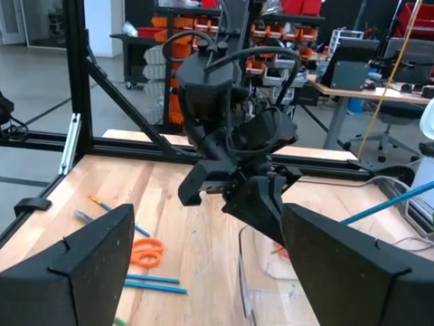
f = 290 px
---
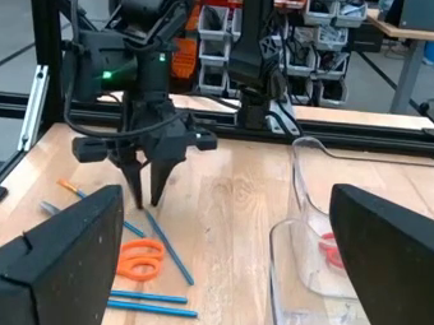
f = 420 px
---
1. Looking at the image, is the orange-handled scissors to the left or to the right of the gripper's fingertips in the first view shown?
left
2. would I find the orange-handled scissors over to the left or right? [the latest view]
left
